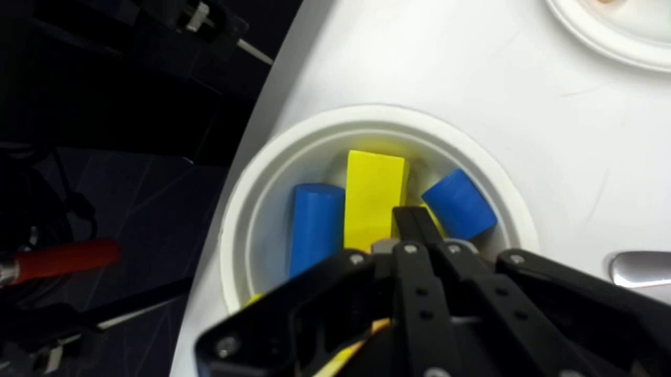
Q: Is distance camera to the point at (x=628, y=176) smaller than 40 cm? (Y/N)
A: Y
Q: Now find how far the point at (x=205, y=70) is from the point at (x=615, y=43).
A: 108.8 cm
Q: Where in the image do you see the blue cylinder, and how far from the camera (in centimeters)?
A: (x=317, y=225), 20.0 cm
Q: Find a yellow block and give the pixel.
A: (x=372, y=193)
